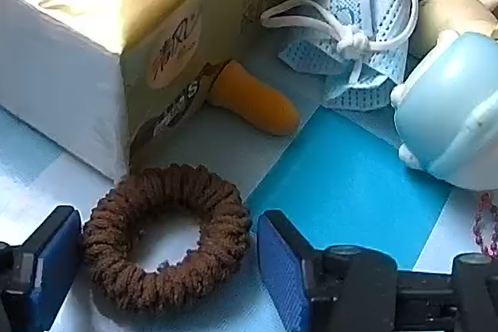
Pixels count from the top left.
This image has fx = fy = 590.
- Explaining to a person looking back at the camera: is the brown hair scrunchie on their left or right relative to the pale blue plush toy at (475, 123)?
[A] left
[B] right
- B
- Making a two-panel strip of the brown hair scrunchie and the pale blue plush toy arranged as they are in the photo, which panel goes on the left, the brown hair scrunchie or the pale blue plush toy?
[A] the brown hair scrunchie
[B] the pale blue plush toy
- A
- Which of the brown hair scrunchie or the pale blue plush toy would a wiper moving upward from the image's bottom border reach sooner?
[A] the brown hair scrunchie
[B] the pale blue plush toy
- A
